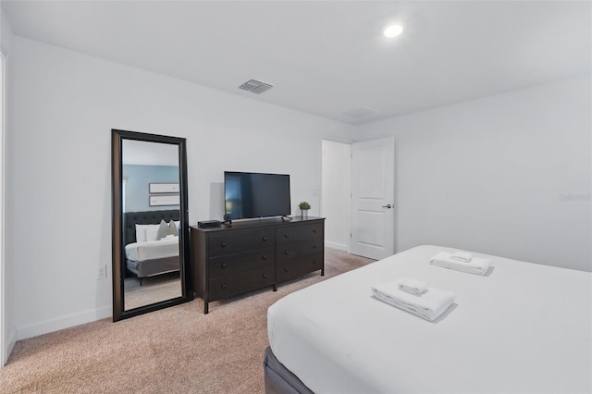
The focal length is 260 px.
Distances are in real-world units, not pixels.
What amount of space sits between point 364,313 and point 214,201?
7.90 ft

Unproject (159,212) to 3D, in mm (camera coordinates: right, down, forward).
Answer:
(-1462, 164, 2760)

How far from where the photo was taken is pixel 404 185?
429 cm

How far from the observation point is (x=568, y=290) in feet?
5.07

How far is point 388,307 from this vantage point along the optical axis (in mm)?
1332

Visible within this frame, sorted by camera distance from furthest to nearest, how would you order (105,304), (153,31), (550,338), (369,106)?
(369,106) → (105,304) → (153,31) → (550,338)

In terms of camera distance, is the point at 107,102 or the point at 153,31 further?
the point at 107,102

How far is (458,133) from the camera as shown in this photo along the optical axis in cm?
369

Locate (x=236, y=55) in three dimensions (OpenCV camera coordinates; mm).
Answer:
(-553, -1317, 2389)

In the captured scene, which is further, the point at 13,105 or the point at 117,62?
the point at 117,62

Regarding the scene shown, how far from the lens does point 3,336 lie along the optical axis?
1.79 m

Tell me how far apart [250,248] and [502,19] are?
2937mm

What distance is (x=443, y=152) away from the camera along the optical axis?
12.6 feet

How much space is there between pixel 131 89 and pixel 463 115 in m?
4.17

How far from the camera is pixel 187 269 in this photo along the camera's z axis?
2914 millimetres

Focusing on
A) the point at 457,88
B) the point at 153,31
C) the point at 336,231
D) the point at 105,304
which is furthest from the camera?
the point at 336,231

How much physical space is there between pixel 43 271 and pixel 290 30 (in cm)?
291

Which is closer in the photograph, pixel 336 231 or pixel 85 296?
pixel 85 296

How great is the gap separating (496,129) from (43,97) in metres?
4.93

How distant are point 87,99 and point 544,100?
4903 millimetres

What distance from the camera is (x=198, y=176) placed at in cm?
305

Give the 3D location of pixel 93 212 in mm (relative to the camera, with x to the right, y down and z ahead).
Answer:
(-1929, 146, 2457)

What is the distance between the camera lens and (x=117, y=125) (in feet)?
8.38
